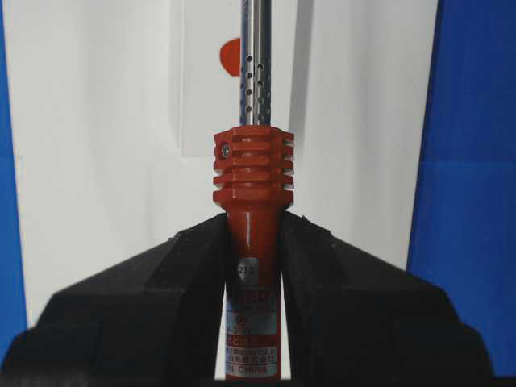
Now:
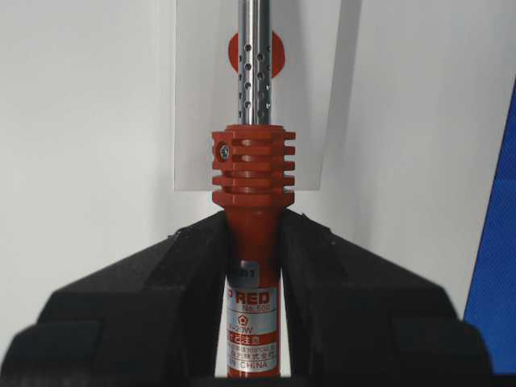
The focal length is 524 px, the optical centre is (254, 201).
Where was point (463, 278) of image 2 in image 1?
[402, 225]
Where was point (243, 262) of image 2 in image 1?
moved
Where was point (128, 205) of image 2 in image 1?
[144, 163]
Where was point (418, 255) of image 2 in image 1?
[365, 205]
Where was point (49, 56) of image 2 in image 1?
[89, 51]
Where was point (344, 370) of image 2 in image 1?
on the gripper
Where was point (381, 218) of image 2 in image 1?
[335, 175]
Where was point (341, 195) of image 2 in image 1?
[304, 156]
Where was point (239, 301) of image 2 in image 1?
moved
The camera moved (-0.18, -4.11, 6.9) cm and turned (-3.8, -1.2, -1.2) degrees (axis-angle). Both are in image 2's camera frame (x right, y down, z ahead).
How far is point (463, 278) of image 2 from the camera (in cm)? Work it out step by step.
Same point in image 1: (402, 225)
Lens distortion: small
Without the rotation = (402, 225) rotated by (3.8, 1.2, 1.2) degrees = (414, 193)
Disparity in y = 193 - 278 = -85 px
Pixels from centre = 193 - 201 = -8 px
Depth = (focal length × move down - pixels from centre × move ahead) / disparity = (524 × (-4.11) - (-8) × 6.9) / (-85) = (-2153.64 - (-55.2)) / (-85) = -2098.44 / (-85) = 24.7 cm
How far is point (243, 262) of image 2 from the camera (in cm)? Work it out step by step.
Same point in image 1: it moved, so can't triangulate
Depth ≈ 14.9 cm
